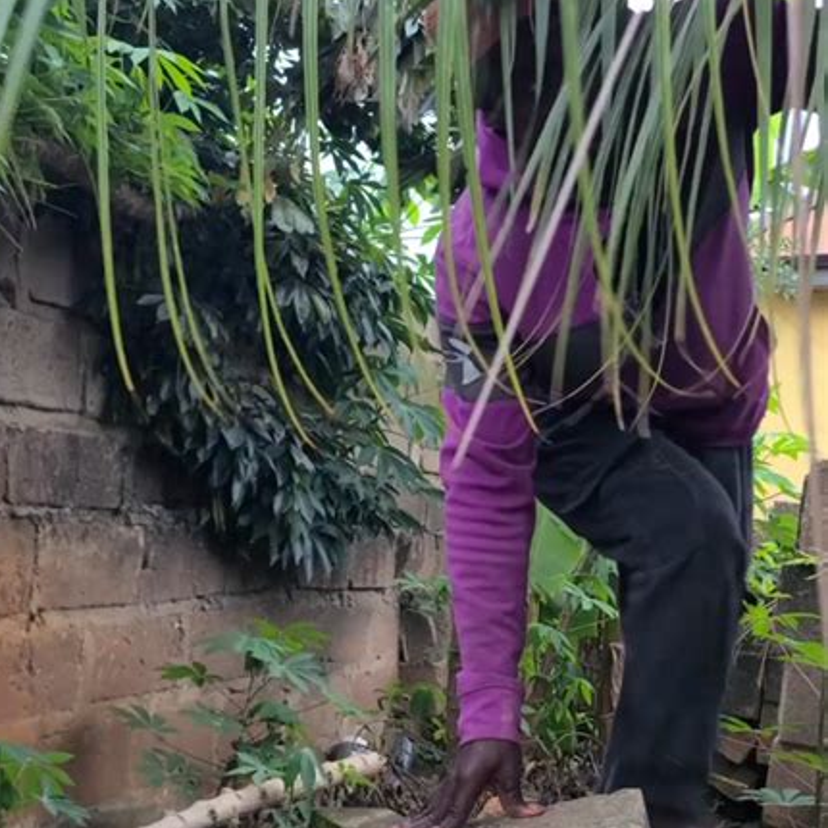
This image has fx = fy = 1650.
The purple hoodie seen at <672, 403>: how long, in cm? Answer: Best guess, 84.0 centimetres.
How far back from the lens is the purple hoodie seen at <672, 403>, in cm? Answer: About 173.1 centimetres from the camera.
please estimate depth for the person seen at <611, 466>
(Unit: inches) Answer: About 67.7 inches.
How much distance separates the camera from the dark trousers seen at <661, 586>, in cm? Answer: About 168.7 centimetres.
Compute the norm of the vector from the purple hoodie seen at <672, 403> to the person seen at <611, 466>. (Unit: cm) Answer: Best guess: 9.6 centimetres.
